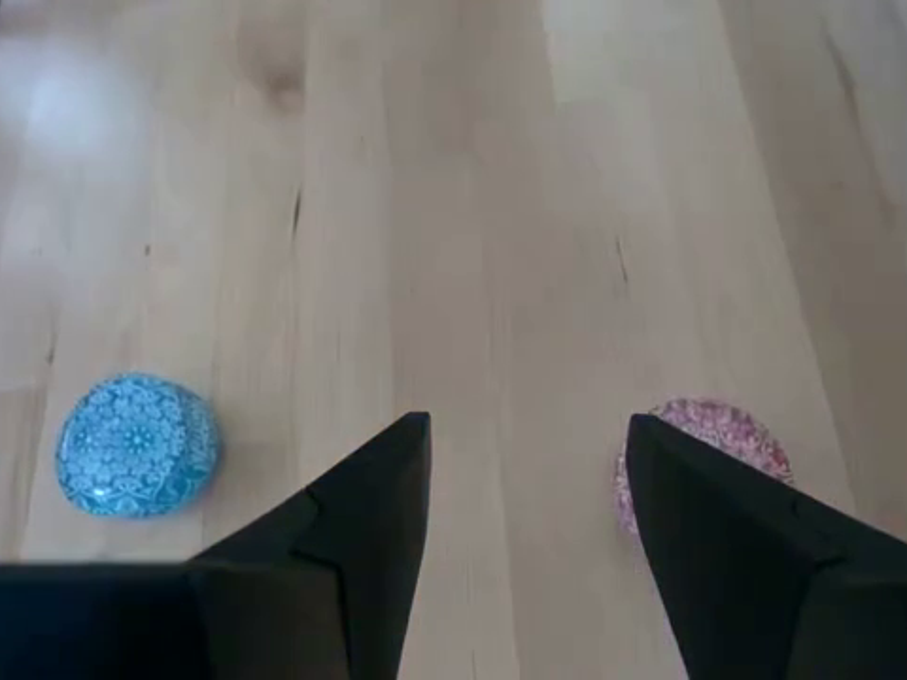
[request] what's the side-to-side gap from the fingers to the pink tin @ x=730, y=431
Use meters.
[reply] right: 0.080
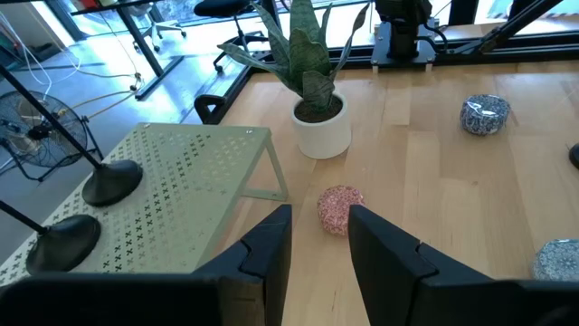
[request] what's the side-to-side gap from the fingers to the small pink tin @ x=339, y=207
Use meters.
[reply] right: 0.050
